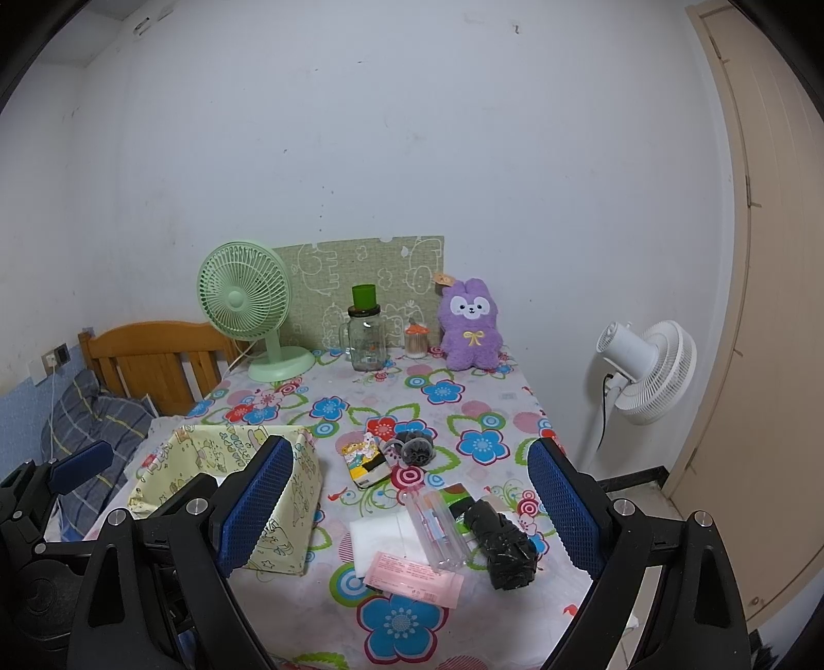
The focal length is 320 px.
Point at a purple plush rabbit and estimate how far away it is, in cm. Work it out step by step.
Location: (467, 313)
Endpoints: (443, 327), (496, 322)
Apparent size = √((496 - 443)² + (327 - 322)²) = 53 px
Actual size ≈ 12.2 cm
Distance = focal length × actual size / apparent size = 320 × 12.2 / 53 = 73.7 cm
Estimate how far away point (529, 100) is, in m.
0.569
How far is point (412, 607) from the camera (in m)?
0.233
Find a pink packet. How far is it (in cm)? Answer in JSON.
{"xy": [390, 573], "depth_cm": 25.7}
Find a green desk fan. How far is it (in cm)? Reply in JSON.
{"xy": [244, 294], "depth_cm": 55.6}
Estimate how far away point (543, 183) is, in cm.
66.2
